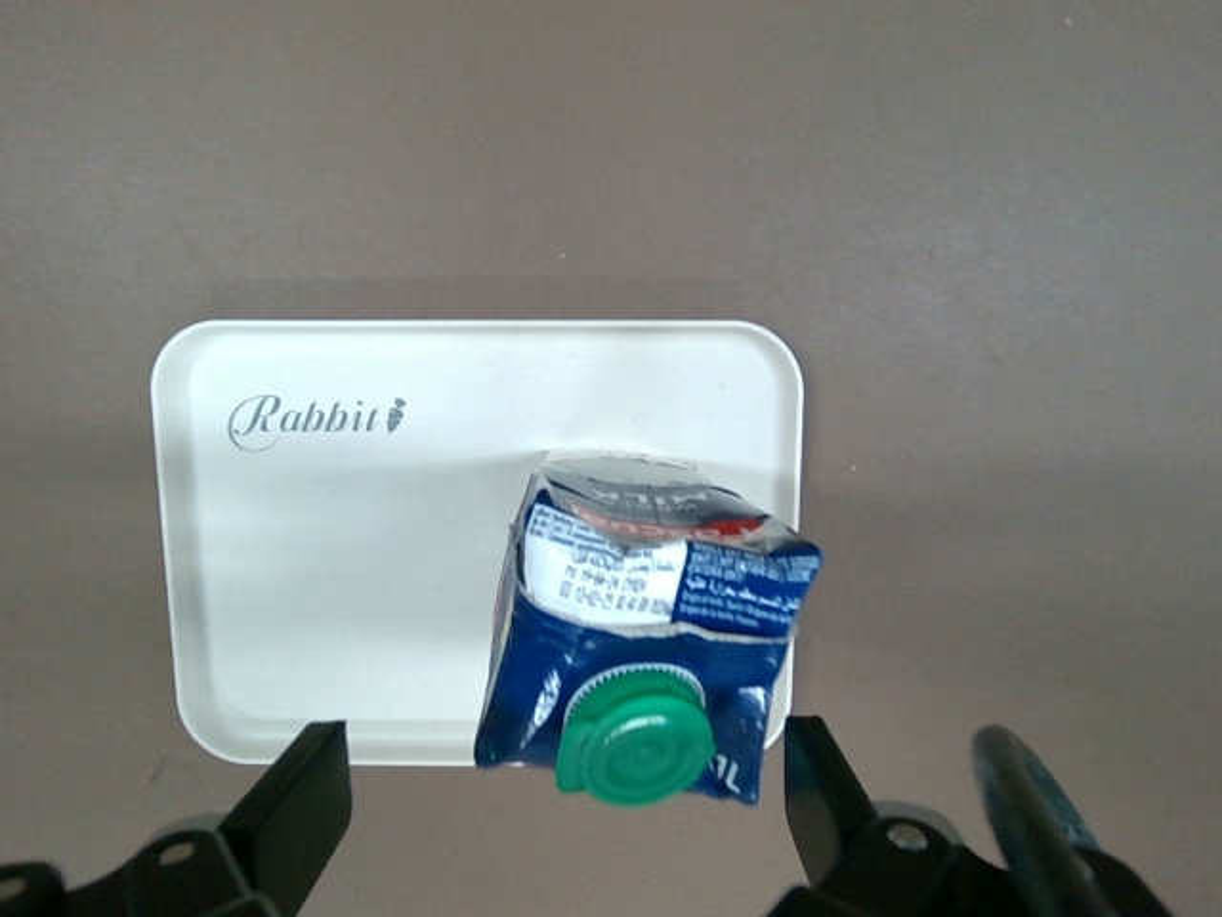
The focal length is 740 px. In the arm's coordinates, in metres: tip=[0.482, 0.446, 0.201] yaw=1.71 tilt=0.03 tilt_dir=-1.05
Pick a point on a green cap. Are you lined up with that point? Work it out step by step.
Green cap: at (631, 742)
Going straight down, the gripper lands at: (567, 730)
Error right in the picture ≈ 0.015 m
Error up in the picture ≈ 0.004 m
Picture right, in the arm's axes = (cos(yaw), sin(yaw)) = (cos(1.71), sin(1.71)) = (-0.139, 0.990)
Picture up, in the arm's axes = (-sin(yaw), cos(yaw)) = (-0.990, -0.139)
Move = error right × picture right + error up × picture up = 0.015 × (-0.139, 0.990) + 0.004 × (-0.990, -0.139) = (-0.006, 0.014) m
Target = tip + move = (0.482, 0.446) + (-0.006, 0.014) = (0.476, 0.460) m
Distance to move = √((-0.006)² + 0.014²) = 0.015 m
Lined up (within 0.02 m)? 0.015 < 0.02, so yes
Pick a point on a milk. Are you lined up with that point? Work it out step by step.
Milk: at (650, 612)
Going straight down, the gripper lands at: (567, 730)
Error right in the picture ≈ 0.018 m
Error up in the picture ≈ 0.030 m
Picture right, in the arm's axes = (cos(yaw), sin(yaw)) = (cos(1.71), sin(1.71)) = (-0.139, 0.990)
Picture up, in the arm's axes = (-sin(yaw), cos(yaw)) = (-0.990, -0.139)
Move = error right × picture right + error up × picture up = 0.018 × (-0.139, 0.990) + 0.030 × (-0.990, -0.139) = (-0.032, 0.014) m
Target = tip + move = (0.482, 0.446) + (-0.032, 0.014) = (0.450, 0.460) m
Distance to move = √((-0.032)² + 0.014²) = 0.035 m
Lined up (within 0.02 m)? 0.035 ≥ 0.02, so no
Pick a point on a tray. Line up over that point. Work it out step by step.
Tray: at (346, 554)
Going straight down, the gripper lands at: (567, 730)
Error right in the picture ≈ -0.123 m
Error up in the picture ≈ -0.009 m, ignoring height (the point only appears above the landing spot because of the viewpoint)
Picture right, in the arm's axes = (cos(yaw), sin(yaw)) = (cos(1.71), sin(1.71)) = (-0.139, 0.990)
Picture up, in the arm's axes = (-sin(yaw), cos(yaw)) = (-0.990, -0.139)
Move = error right × picture right + error up × picture up = -0.123 × (-0.139, 0.990) + (-0.009) × (-0.990, -0.139) = (0.026, -0.121) m
Target = tip + move = (0.482, 0.446) + (0.026, -0.121) = (0.508, 0.325) m
Distance to move = √(0.026² + (-0.121)²) = 0.124 m
Lined up before the move (within 0.02 m)? 0.124 ≥ 0.02, so no
